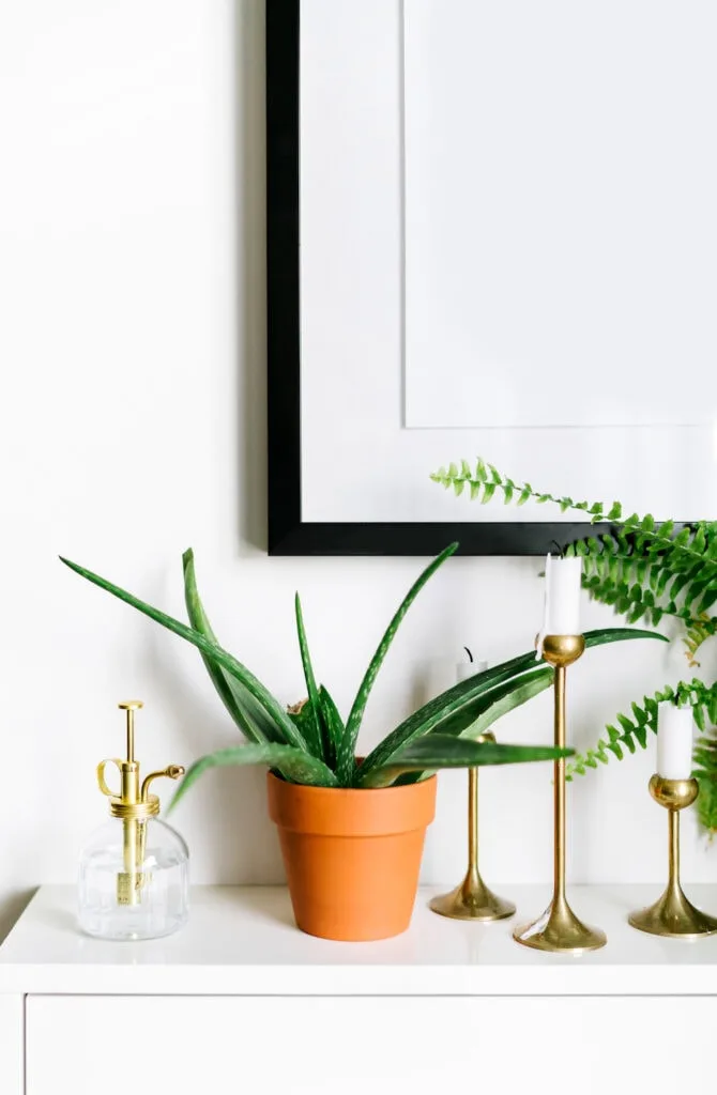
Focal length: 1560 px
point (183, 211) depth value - 1.19 m
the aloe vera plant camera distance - 1.11 m
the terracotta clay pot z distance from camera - 1.05 m
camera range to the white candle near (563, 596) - 1.08 m
